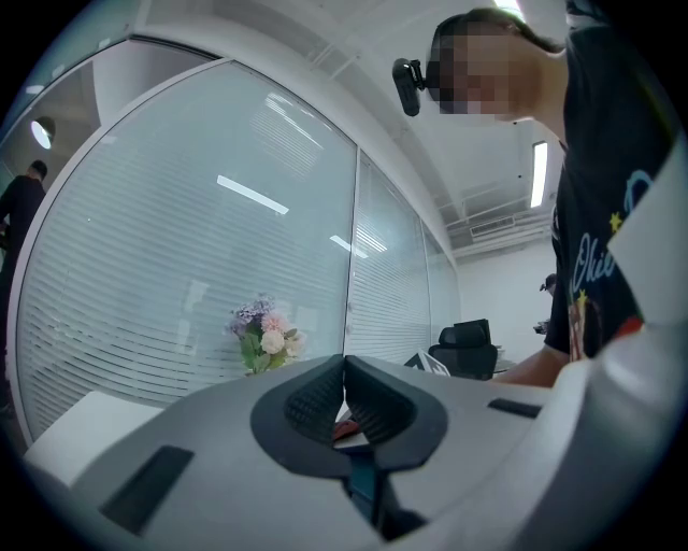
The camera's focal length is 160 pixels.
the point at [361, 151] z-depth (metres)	1.13
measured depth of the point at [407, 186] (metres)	1.74
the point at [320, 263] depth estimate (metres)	0.64
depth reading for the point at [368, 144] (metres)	1.24
